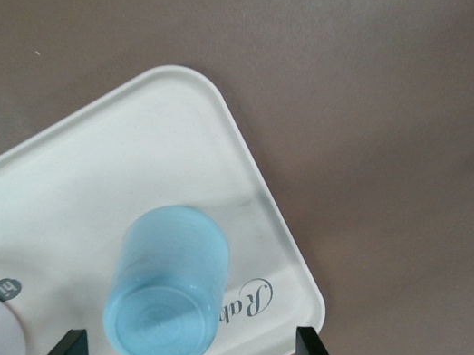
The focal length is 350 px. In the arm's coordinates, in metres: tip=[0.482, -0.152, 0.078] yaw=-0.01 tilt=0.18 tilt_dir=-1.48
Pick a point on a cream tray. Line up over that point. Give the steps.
Cream tray: pixel (150, 145)
Spot straight below the gripper: (193, 334)
Gap right in the image ≈ -0.028 m
Gap up in the image ≈ 0.079 m
Image right, in the arm's axes = (cos(yaw), sin(yaw)) = (cos(-0.01), sin(-0.01)) = (1.000, -0.010)
Image up, in the arm's axes = (-sin(yaw), cos(yaw)) = (0.010, 1.000)
Move = gap right × image right + gap up × image up = -0.028 × (1.000, -0.010) + 0.079 × (0.010, 1.000) = (-0.027, 0.079) m
Target = tip + move = (0.482, -0.152) + (-0.027, 0.079) = (0.455, -0.073) m
Length of the move = √((-0.027)² + 0.079²) = 0.083 m
Lined up before moving (within 0.02 m)? 0.083 ≥ 0.02, so no
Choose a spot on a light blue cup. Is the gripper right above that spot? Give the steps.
Light blue cup: pixel (165, 290)
Spot straight below the gripper: (193, 334)
Gap right in the image ≈ -0.011 m
Gap up in the image ≈ 0.026 m
Image right, in the arm's axes = (cos(yaw), sin(yaw)) = (cos(-0.01), sin(-0.01)) = (1.000, -0.010)
Image up, in the arm's axes = (-sin(yaw), cos(yaw)) = (0.010, 1.000)
Move = gap right × image right + gap up × image up = -0.011 × (1.000, -0.010) + 0.026 × (0.010, 1.000) = (-0.011, 0.026) m
Target = tip + move = (0.482, -0.152) + (-0.011, 0.026) = (0.471, -0.126) m
Length of the move = √((-0.011)² + 0.026²) = 0.028 m
Lined up (within 0.02 m)? 0.028 ≥ 0.02, so no
